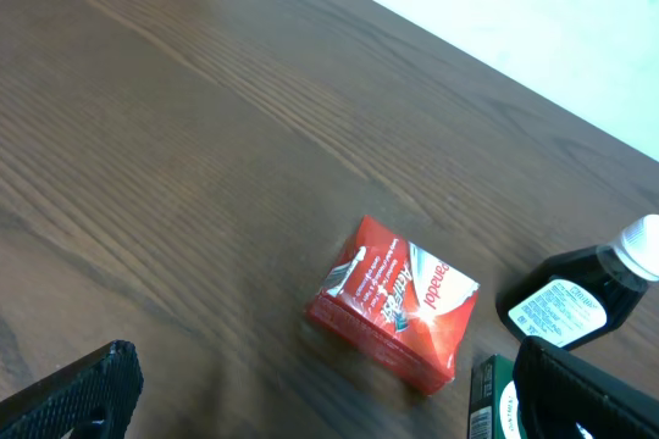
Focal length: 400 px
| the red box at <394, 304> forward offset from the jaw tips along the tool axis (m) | 0.105 |
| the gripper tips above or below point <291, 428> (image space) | above |
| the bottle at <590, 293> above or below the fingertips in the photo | above |
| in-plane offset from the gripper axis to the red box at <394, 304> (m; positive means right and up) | (0.043, -0.065) |
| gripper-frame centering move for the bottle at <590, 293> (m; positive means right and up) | (0.155, -0.062) |
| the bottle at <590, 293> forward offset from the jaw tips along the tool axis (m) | 0.111 |
